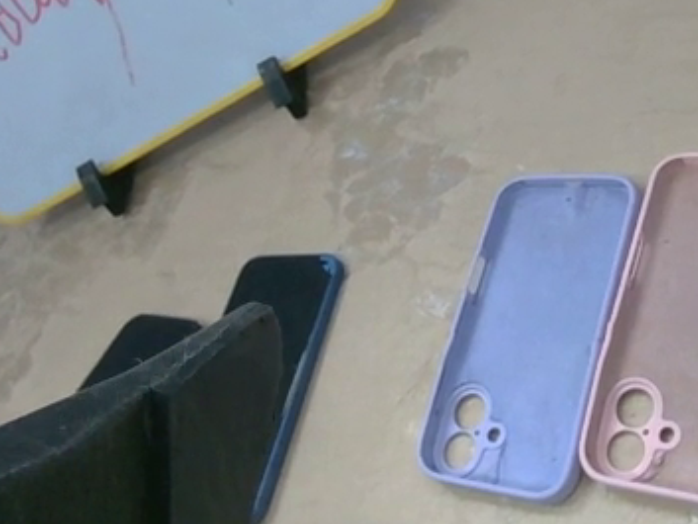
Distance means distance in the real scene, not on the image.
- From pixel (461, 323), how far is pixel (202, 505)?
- 0.293m
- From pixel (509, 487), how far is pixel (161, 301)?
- 0.279m
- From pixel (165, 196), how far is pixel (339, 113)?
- 0.142m
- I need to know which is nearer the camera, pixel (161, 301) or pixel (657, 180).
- pixel (657, 180)
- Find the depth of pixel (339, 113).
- 0.542m
